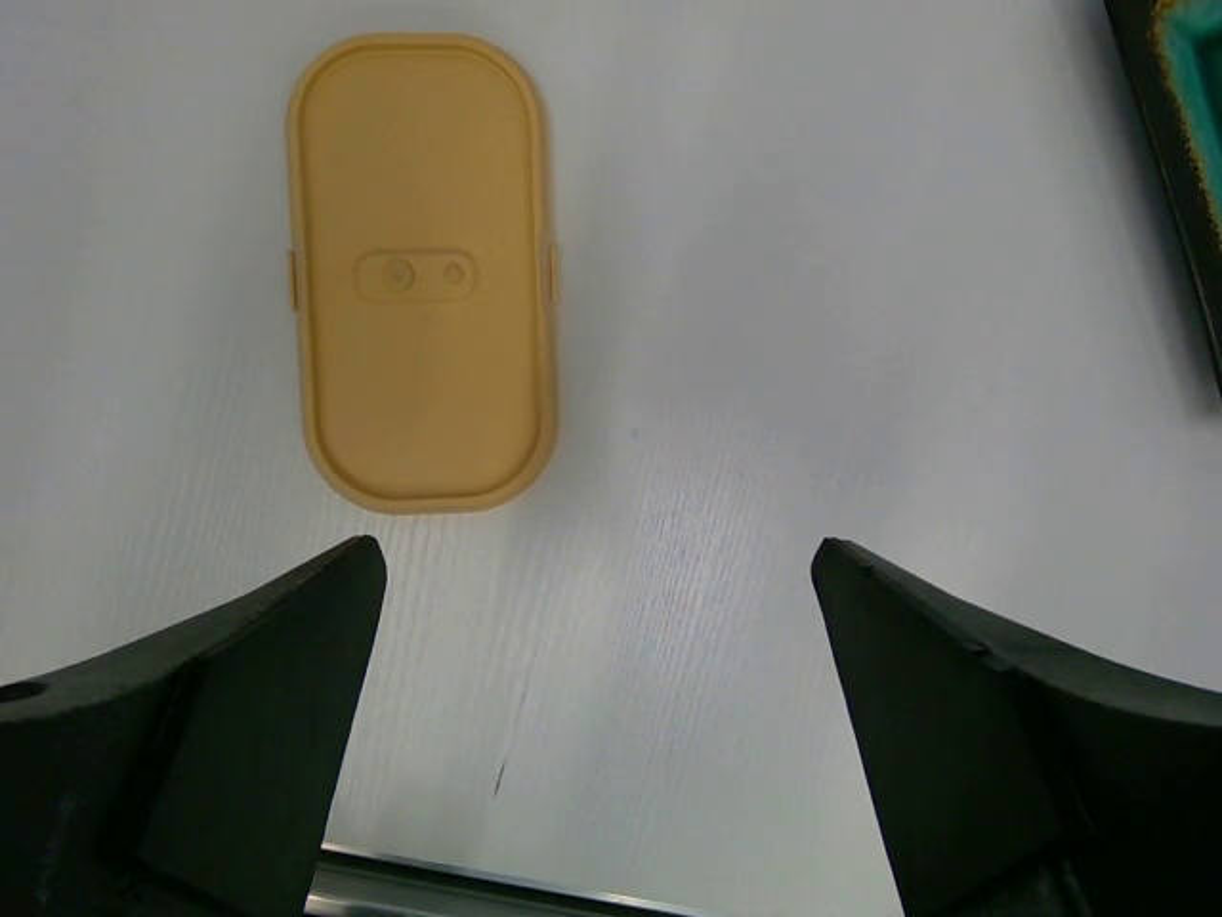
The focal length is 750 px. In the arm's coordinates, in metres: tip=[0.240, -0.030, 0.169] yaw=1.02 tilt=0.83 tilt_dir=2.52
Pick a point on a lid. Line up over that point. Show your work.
Lid: at (422, 239)
Going straight down, the gripper lands at: (577, 497)
Error right in the picture ≈ -0.061 m
Error up in the picture ≈ 0.102 m
Picture right, in the arm's axes = (cos(yaw), sin(yaw)) = (cos(1.02), sin(1.02)) = (0.523, 0.852)
Picture up, in the arm's axes = (-sin(yaw), cos(yaw)) = (-0.852, 0.523)
Move = error right · picture right + error up · picture up = -0.061 · (0.523, 0.852) + 0.102 · (-0.852, 0.523) = (-0.119, 0.001) m
Target = tip + move = (0.240, -0.030) + (-0.119, 0.001) = (0.121, -0.029) m
Length of the move = √((-0.119)² + 0.001²) = 0.119 m
Lined up before moving (within 0.02 m)? 0.119 ≥ 0.02, so no
